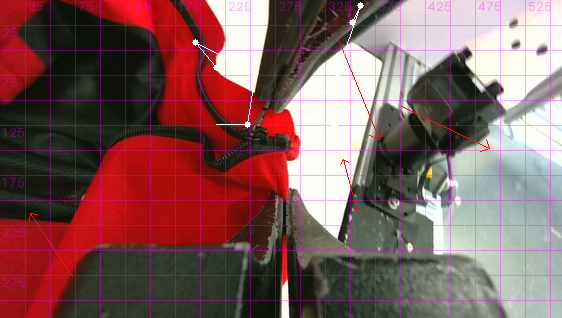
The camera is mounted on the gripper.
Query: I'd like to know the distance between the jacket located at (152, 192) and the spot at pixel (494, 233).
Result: I'd say 17.8 inches.
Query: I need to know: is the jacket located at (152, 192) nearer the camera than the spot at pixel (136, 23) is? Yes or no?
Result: yes
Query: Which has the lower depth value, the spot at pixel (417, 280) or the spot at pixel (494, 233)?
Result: The nearer one is the spot at pixel (417, 280).
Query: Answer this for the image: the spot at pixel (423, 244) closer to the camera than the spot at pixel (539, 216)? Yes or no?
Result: yes
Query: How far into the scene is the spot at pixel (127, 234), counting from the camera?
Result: Approximately 5.5 inches.
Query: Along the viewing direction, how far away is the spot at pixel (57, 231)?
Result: Depth: 6.4 inches.
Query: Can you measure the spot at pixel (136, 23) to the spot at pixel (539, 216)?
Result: About 24.4 inches apart.
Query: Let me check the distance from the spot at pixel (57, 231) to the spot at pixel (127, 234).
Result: Close to 2.4 inches.
